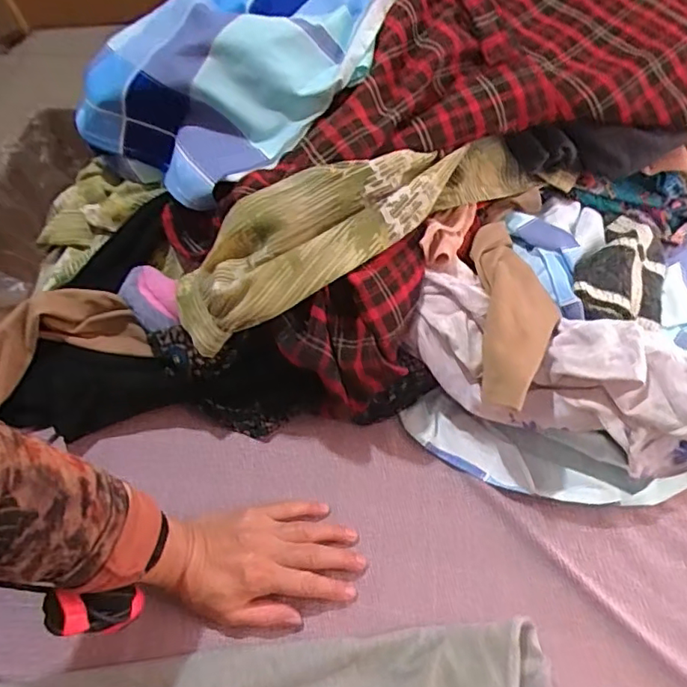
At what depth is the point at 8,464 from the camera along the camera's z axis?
13.24 inches

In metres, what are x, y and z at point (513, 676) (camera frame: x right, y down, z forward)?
(0.127, 0.248, 0.424)

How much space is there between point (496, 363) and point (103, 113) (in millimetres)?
522

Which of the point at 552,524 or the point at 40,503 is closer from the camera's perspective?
the point at 40,503

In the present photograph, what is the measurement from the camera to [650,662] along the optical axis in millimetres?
464

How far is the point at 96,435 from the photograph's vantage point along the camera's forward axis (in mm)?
582

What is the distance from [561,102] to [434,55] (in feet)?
0.440

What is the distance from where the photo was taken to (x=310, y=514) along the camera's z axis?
52.5 cm

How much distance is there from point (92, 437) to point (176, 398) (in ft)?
0.309

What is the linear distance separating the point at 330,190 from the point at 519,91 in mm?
229

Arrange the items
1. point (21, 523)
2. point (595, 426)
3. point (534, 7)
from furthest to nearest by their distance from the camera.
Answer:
point (534, 7) > point (595, 426) > point (21, 523)

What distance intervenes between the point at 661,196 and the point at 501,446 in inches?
14.43

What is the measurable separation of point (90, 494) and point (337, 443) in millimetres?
242

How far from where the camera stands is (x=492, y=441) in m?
0.560

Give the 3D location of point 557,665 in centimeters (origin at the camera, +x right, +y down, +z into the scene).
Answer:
(17.5, 26.3, 46.4)

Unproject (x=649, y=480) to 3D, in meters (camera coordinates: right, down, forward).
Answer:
(0.273, 0.122, 0.507)

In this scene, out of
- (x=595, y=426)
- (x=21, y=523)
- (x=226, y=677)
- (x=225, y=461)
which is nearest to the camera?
(x=21, y=523)

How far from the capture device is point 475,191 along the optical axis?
60.5 cm

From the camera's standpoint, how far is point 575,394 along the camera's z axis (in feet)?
1.662

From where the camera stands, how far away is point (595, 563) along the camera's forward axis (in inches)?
19.62

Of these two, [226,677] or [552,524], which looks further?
[552,524]

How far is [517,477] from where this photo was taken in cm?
53.5

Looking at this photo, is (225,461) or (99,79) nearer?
(225,461)
